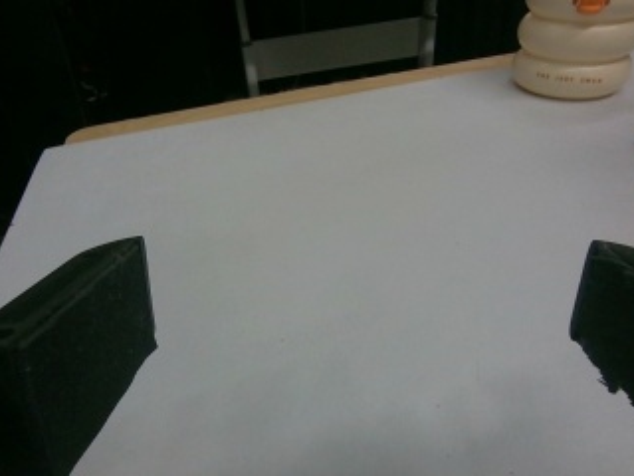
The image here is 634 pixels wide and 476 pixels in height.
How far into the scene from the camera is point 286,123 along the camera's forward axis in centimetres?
39.5

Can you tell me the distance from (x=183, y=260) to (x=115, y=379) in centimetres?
17.8

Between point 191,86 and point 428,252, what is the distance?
62.96 inches

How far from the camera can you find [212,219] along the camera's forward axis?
281 mm

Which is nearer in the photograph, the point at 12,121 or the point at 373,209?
the point at 373,209

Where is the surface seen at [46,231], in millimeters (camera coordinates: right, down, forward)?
(-179, -5, 286)

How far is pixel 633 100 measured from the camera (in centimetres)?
38.3

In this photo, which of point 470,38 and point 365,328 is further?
point 470,38

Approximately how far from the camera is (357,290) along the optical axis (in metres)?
0.220

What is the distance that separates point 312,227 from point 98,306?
0.198 meters

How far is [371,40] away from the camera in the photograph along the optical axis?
175.9cm

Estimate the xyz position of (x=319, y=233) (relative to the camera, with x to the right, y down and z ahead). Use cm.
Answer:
(0.2, -0.3, 26.1)

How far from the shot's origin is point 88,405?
0.228ft

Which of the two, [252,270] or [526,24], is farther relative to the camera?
[526,24]

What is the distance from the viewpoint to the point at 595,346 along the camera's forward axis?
0.082 m

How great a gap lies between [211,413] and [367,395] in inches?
2.49

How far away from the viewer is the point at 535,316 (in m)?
0.198
